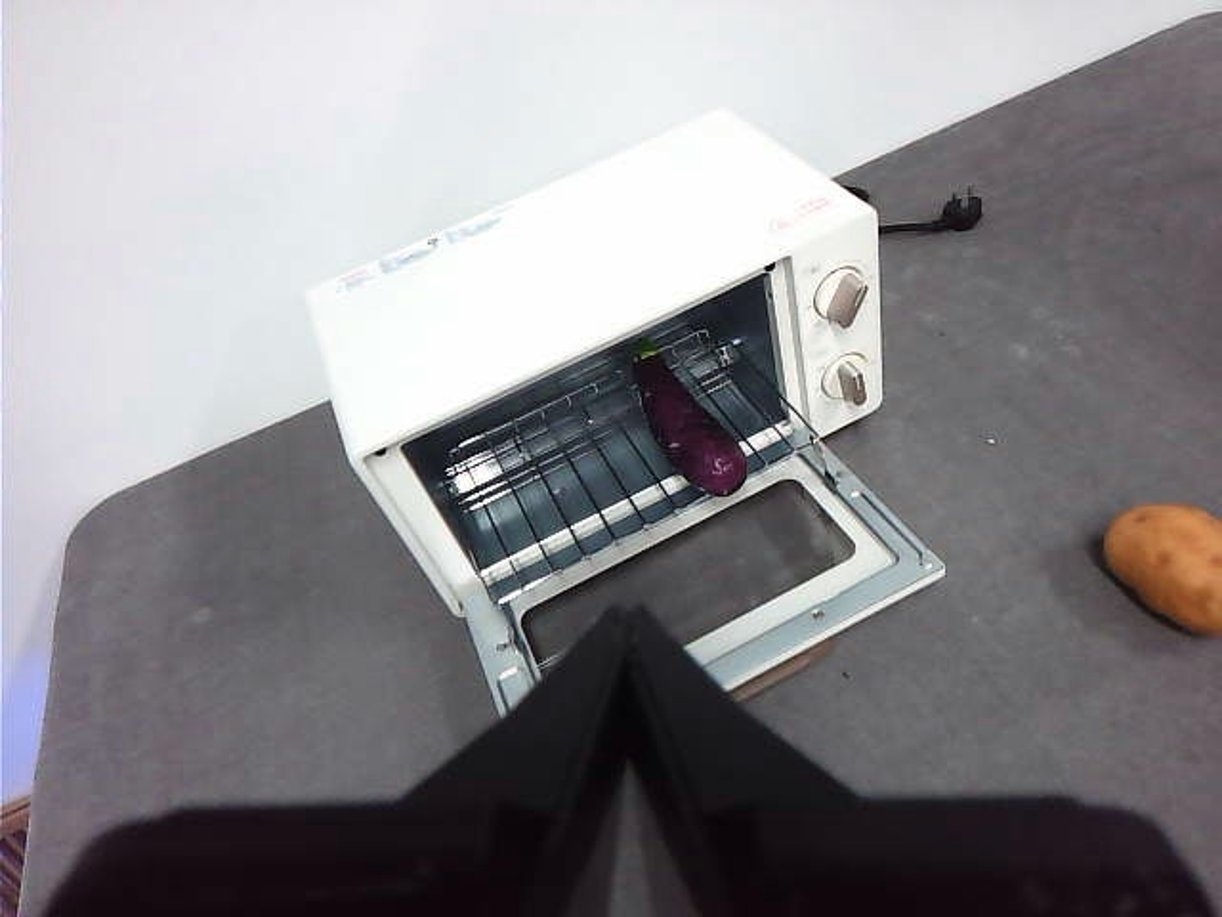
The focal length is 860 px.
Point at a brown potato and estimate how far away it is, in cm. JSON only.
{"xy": [1167, 568], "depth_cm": 50.3}
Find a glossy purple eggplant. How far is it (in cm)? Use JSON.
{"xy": [688, 426], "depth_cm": 58.3}
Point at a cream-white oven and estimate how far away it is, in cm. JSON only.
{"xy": [573, 249], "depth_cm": 59.9}
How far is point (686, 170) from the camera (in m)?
0.633
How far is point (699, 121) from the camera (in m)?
0.680
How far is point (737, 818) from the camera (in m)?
0.062
